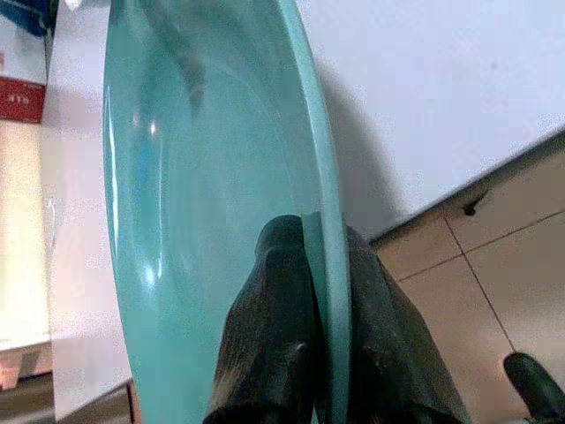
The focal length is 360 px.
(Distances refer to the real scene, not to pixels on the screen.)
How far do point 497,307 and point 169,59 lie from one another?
73.2 cm

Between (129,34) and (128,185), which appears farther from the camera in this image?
(128,185)

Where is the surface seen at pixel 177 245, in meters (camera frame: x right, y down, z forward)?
(-0.059, 0.022, 0.205)

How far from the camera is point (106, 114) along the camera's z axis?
0.20 m

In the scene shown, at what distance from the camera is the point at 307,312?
6.1 centimetres

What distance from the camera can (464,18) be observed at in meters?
0.10

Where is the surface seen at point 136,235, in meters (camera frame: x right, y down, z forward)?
(-0.088, 0.017, 0.217)

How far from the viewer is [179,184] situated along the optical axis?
19.7 cm

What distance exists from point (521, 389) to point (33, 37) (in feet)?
4.23

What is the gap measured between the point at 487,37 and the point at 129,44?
0.491 ft

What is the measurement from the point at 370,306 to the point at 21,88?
40.55 inches

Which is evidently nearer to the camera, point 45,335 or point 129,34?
point 129,34

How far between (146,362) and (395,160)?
17.3cm

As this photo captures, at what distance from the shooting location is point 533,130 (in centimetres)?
8.6

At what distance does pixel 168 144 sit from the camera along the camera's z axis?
199 mm

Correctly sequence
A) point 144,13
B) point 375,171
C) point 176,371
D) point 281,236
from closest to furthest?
1. point 281,236
2. point 375,171
3. point 144,13
4. point 176,371

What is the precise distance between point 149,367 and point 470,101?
197 mm

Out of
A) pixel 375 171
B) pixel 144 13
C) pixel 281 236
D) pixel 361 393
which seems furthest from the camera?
pixel 144 13

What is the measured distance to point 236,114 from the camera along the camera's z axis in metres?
0.13

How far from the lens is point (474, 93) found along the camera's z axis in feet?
0.31

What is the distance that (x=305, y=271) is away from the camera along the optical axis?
69mm

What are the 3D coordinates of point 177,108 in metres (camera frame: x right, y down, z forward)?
(-0.053, -0.049, 0.180)
